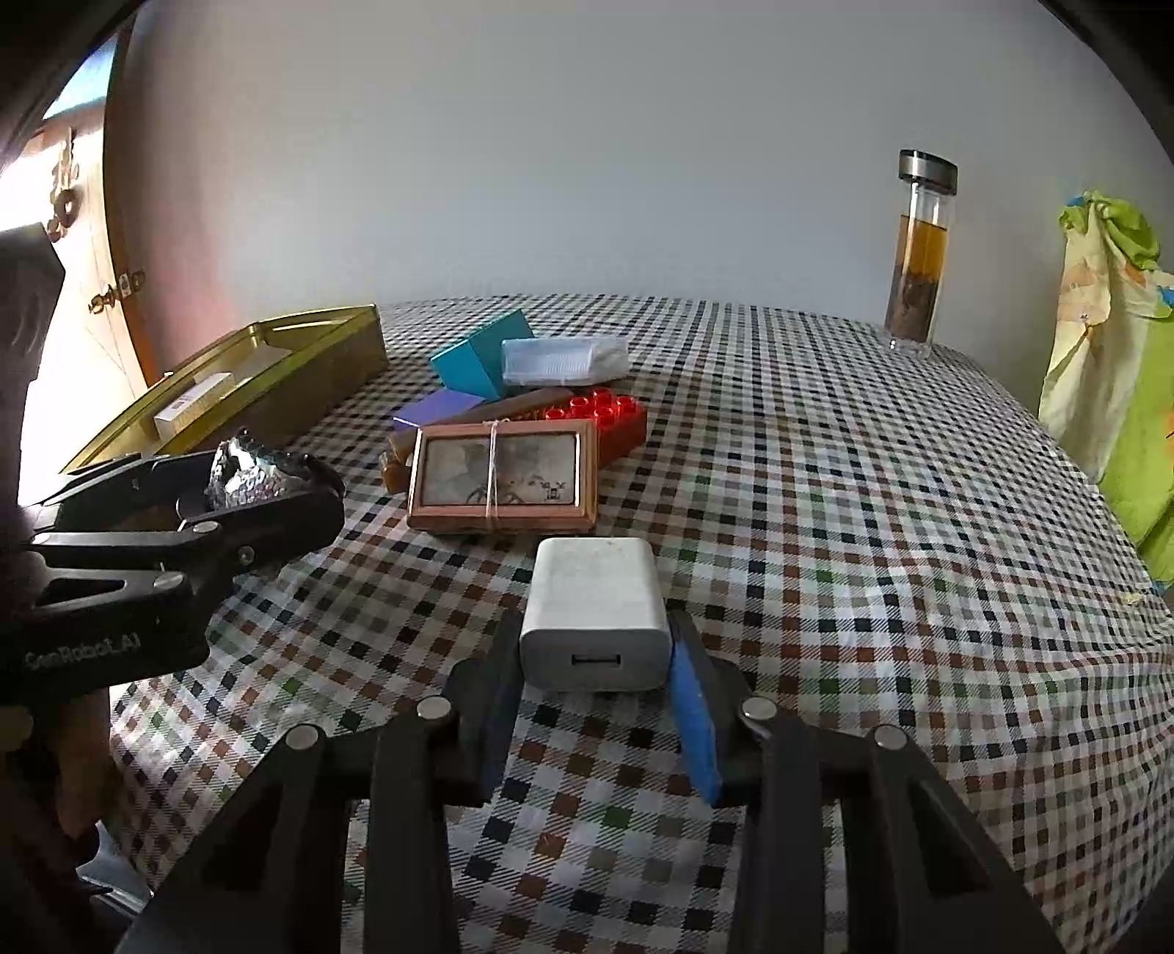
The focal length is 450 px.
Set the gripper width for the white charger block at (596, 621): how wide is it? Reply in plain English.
I'd estimate 1.4 in.
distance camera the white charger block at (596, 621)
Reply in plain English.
4.1 in.
